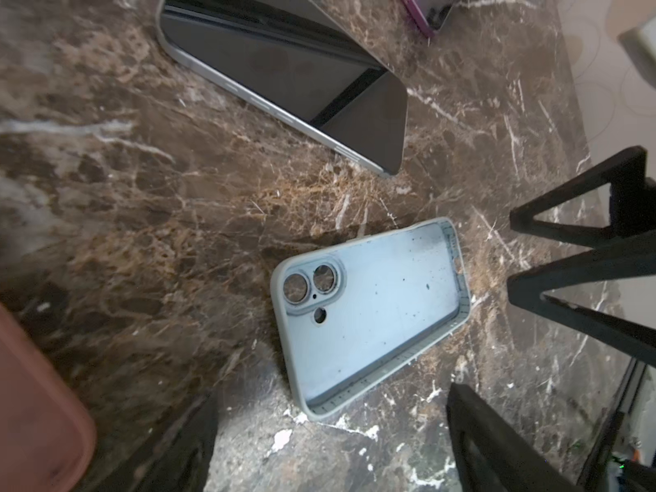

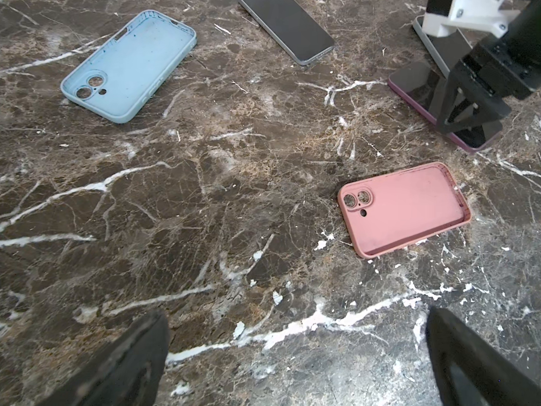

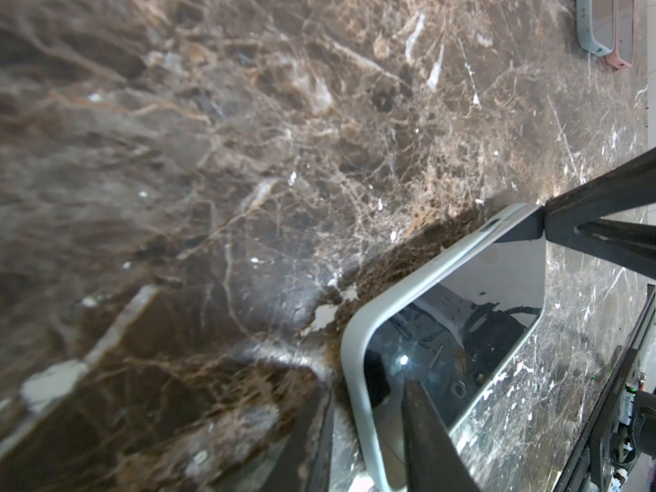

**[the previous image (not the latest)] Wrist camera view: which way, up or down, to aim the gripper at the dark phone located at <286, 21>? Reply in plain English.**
It's up.

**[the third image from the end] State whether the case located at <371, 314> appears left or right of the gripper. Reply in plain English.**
Easy: right.

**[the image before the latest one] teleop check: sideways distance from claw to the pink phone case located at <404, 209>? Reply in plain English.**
My estimate is 0.122 m right.

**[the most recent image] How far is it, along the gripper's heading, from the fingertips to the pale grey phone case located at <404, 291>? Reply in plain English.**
Around 0.025 m forward.

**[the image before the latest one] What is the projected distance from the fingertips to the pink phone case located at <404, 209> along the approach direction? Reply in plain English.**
Around 0.183 m forward.

